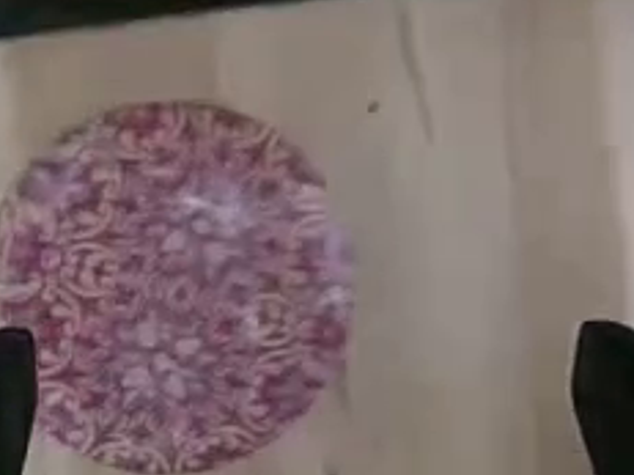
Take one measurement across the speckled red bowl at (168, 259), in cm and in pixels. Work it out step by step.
Real size ~ 5.9 cm
Edge pixels: (93, 122), (253, 451)
Apparent size = sqrt((253 - 93)**2 + (451 - 122)**2) = 366 px
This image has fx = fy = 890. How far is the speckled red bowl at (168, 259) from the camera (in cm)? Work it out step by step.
Distance = focal length * real size / apparent size = 890 * 5.9 / 366 = 14.3 cm
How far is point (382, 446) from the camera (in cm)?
19.3
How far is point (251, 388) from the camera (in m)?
0.144
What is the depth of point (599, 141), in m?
0.201
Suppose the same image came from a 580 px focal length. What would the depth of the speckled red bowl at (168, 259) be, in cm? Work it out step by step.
Distance = focal length * real size / apparent size = 580 * 5.9 / 366 = 9.3 cm
